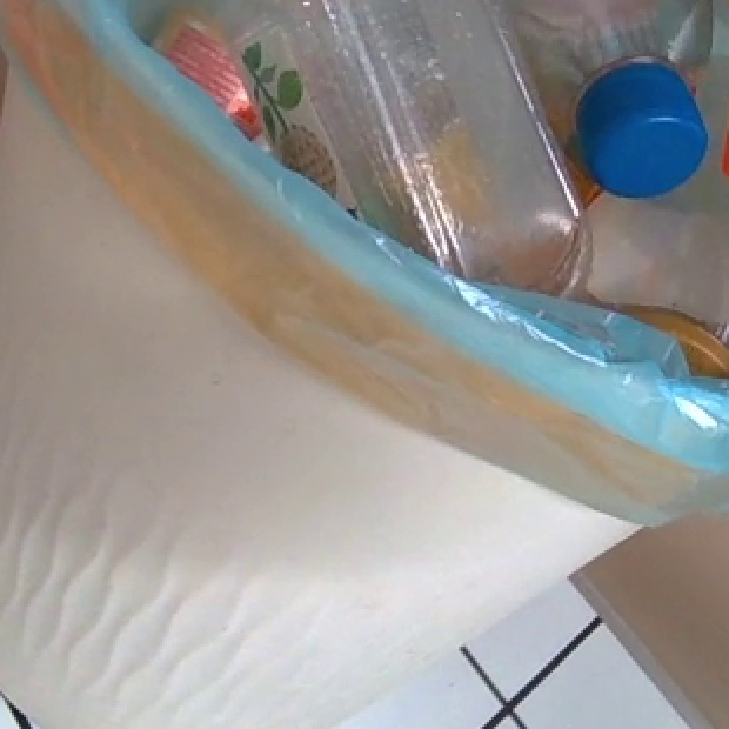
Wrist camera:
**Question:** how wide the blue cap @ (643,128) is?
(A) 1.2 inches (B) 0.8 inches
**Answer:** A

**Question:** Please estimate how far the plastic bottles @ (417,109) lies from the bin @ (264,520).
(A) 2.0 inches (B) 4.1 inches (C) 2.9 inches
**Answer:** B

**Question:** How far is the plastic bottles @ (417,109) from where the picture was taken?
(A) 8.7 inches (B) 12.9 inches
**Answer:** A

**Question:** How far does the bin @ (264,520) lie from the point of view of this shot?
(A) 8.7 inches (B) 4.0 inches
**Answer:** A

